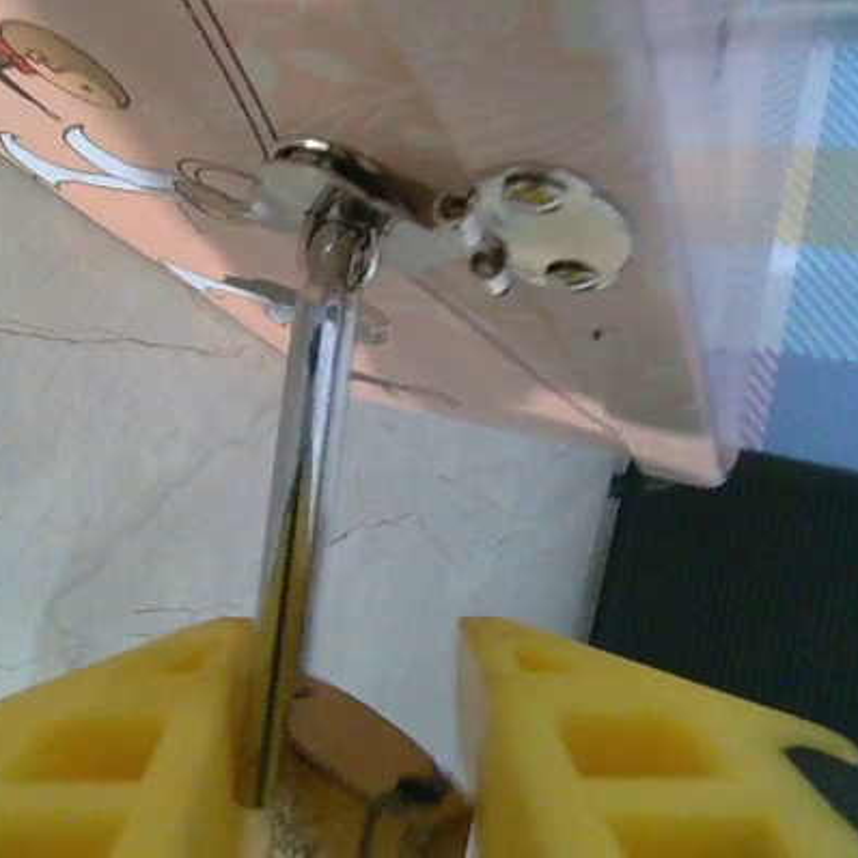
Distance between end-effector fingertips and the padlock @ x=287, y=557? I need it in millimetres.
About 23 millimeters.
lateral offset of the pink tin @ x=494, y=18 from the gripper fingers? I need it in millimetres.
Right: 8 millimeters.
